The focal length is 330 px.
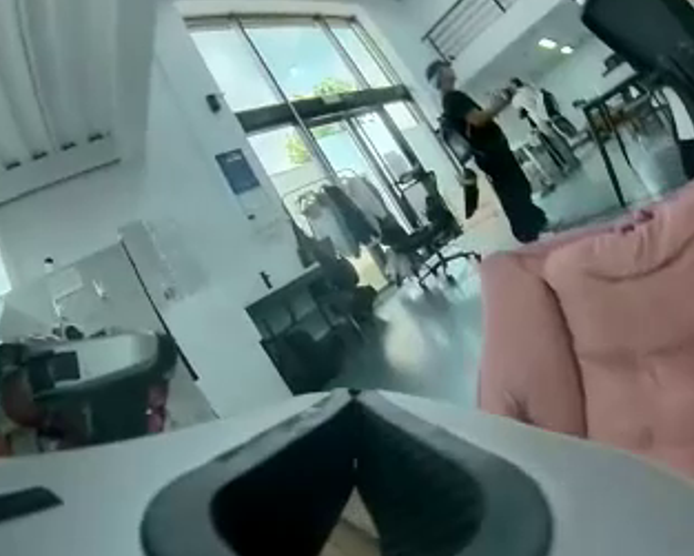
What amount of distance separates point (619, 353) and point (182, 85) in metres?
4.01

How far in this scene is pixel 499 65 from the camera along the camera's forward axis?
16.815 ft

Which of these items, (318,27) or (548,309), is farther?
(318,27)

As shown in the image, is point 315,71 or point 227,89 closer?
point 227,89

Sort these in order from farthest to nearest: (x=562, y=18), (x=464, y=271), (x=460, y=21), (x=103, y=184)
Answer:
(x=460, y=21) > (x=562, y=18) > (x=464, y=271) > (x=103, y=184)

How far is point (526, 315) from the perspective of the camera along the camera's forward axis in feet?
1.96

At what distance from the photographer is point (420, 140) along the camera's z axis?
5.13m

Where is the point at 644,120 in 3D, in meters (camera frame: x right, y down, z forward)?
(3.291, -1.605, 2.671)

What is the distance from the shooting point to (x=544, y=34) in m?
4.38

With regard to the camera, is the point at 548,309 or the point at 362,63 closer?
the point at 548,309

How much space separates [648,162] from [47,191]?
5.14m

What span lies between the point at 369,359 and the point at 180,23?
437.4 centimetres

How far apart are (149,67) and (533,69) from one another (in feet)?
20.23

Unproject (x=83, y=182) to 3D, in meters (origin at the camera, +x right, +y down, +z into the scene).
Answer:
(-2.271, -0.740, 2.359)

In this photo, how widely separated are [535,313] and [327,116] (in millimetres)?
4374

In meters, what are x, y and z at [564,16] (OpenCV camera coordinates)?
(3.651, -4.198, 3.897)

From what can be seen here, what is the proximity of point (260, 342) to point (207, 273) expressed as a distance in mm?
641

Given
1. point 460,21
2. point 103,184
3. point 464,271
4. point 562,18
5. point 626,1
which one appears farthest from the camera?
point 460,21

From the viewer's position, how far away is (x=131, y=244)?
6.980 ft

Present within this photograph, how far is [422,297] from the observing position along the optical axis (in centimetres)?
327.2

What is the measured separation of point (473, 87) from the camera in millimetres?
5665

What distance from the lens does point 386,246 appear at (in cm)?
364.8

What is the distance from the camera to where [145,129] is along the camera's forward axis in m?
2.30
